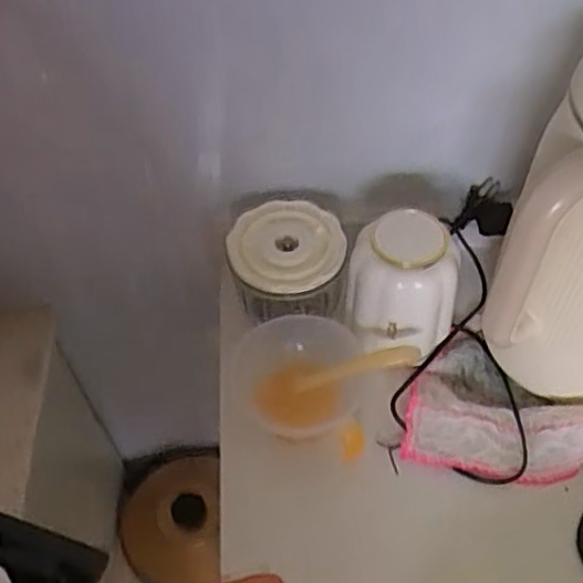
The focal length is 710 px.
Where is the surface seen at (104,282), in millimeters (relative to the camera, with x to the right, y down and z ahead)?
(-209, -10, 824)

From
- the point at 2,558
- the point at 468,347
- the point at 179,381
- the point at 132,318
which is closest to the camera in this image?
the point at 2,558

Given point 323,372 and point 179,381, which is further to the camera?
point 179,381

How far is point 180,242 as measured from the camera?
2.560ft

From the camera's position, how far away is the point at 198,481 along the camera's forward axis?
93.5 cm

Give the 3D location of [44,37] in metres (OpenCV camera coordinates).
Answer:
(-0.178, -0.185, 0.538)

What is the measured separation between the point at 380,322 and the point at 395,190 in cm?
15.3

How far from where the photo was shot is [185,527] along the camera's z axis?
939mm

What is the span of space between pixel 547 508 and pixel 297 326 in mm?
240

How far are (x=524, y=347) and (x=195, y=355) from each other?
20.20 inches

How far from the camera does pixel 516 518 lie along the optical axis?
52.8 cm

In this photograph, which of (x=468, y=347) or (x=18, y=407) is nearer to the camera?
(x=468, y=347)

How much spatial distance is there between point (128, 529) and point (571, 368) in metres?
0.646

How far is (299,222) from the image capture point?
0.609 metres

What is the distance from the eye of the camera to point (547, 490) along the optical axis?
53.7 cm

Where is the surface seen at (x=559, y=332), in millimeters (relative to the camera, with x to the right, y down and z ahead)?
(191, 29, 494)

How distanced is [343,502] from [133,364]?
46.1cm

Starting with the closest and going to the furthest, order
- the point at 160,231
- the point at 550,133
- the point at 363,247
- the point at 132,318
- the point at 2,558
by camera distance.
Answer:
the point at 2,558 → the point at 550,133 → the point at 363,247 → the point at 160,231 → the point at 132,318

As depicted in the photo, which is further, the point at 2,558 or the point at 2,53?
the point at 2,53

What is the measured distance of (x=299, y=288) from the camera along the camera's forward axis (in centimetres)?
56.5

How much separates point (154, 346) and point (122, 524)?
238mm

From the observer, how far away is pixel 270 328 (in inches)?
23.11

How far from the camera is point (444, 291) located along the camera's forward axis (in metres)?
0.555
